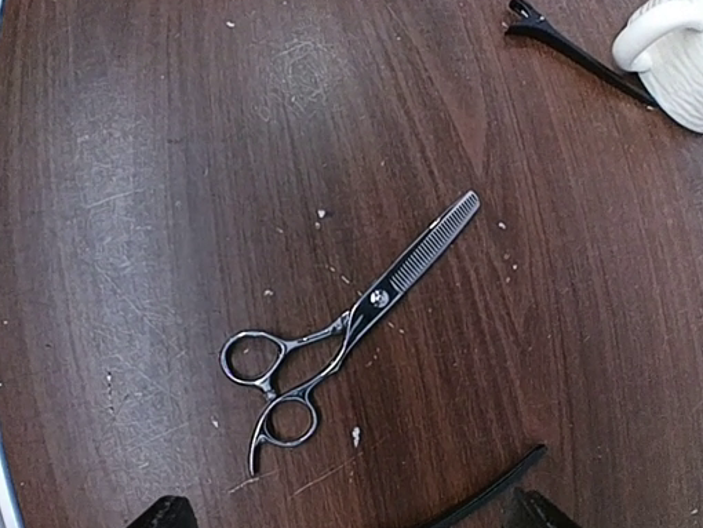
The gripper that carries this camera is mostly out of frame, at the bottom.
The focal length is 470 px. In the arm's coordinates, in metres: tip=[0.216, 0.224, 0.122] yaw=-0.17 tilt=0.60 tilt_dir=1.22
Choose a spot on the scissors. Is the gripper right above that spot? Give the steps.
Scissors: at (353, 324)
Where the gripper would land: (321, 440)
Gap right in the image: about 0.016 m
Gap up in the image: about 0.053 m
Image right, in the arm's axes = (cos(yaw), sin(yaw)) = (cos(-0.17), sin(-0.17)) = (0.986, -0.169)
Image up, in the arm's axes = (-sin(yaw), cos(yaw)) = (0.169, 0.986)
Move = gap right * image right + gap up * image up = 0.016 * (0.986, -0.169) + 0.053 * (0.169, 0.986) = (0.025, 0.050) m
Goal = tip + move = (0.216, 0.224) + (0.025, 0.050) = (0.241, 0.274) m
Length of the move = sqrt(0.025^2 + 0.050^2) = 0.056 m
Lined up (within 0.02 m)? 0.056 >= 0.02, so no
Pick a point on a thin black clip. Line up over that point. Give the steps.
Thin black clip: at (531, 25)
Where the gripper would land: (321, 440)
Gap right in the image: about 0.124 m
Gap up in the image: about 0.221 m
Image right, in the arm's axes = (cos(yaw), sin(yaw)) = (cos(-0.17), sin(-0.17)) = (0.986, -0.169)
Image up, in the arm's axes = (-sin(yaw), cos(yaw)) = (0.169, 0.986)
Move = gap right * image right + gap up * image up = 0.124 * (0.986, -0.169) + 0.221 * (0.169, 0.986) = (0.160, 0.197) m
Goal = tip + move = (0.216, 0.224) + (0.160, 0.197) = (0.376, 0.421) m
Length of the move = sqrt(0.160^2 + 0.197^2) = 0.254 m
Lined up already (within 0.02 m)? 0.254 >= 0.02, so no
